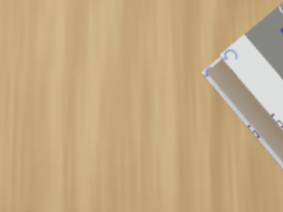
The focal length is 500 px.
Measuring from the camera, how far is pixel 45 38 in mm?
221

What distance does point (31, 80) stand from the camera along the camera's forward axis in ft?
0.708

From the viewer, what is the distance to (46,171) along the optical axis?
20.8 cm

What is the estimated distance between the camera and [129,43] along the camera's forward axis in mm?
228
